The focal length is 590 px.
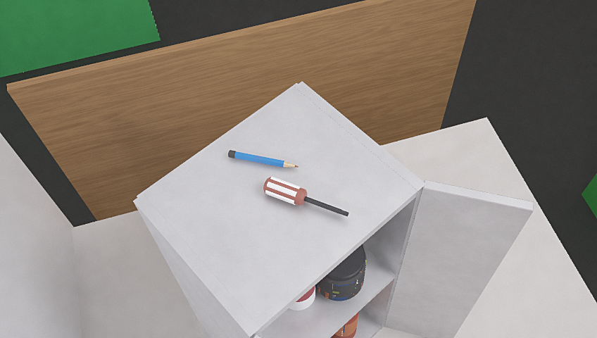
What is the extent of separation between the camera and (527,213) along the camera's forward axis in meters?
0.764

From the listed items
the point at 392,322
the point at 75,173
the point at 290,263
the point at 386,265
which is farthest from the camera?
the point at 75,173

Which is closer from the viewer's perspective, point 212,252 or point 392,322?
point 212,252

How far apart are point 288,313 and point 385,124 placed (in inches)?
37.83

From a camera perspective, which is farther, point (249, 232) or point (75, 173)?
point (75, 173)

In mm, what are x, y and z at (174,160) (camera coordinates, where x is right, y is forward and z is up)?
(-348, 1665, 25)

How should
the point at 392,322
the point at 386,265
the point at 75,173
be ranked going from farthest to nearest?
the point at 75,173
the point at 392,322
the point at 386,265

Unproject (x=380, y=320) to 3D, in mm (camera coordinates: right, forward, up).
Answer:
(172, 1237, -317)

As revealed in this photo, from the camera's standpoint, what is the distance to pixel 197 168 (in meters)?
0.807

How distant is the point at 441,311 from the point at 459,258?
0.239 meters

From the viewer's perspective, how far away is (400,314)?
1.184 m

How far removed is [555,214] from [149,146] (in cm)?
171.2

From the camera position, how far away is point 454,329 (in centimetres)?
117.4

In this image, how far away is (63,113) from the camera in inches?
54.80

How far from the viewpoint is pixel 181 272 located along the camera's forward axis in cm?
86.4

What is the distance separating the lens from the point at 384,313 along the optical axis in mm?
1191

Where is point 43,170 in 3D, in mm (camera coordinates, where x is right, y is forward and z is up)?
(-1141, 2646, -8)

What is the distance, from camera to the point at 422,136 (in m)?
1.541

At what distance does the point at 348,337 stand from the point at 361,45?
71.7 cm

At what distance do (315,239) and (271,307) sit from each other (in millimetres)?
102

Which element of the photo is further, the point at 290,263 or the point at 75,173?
the point at 75,173

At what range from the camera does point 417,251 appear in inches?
36.74

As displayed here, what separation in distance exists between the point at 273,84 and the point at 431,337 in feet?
2.372
